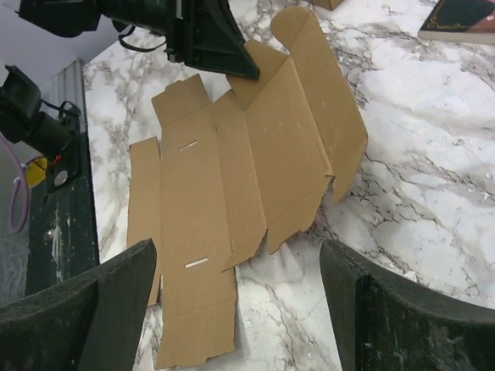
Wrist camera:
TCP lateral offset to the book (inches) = right 9.6
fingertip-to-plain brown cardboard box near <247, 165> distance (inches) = 9.6
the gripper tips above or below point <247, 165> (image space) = below
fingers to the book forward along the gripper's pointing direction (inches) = 11.0
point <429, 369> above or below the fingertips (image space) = below
